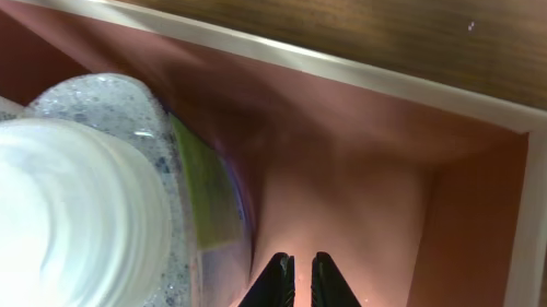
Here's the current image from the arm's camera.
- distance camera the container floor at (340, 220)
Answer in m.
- about 0.177 m
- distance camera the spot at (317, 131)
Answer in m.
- about 0.178 m
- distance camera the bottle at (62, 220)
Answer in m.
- about 0.064 m
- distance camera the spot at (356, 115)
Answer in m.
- about 0.134 m
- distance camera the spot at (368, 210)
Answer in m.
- about 0.177 m
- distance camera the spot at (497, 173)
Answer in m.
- about 0.112 m
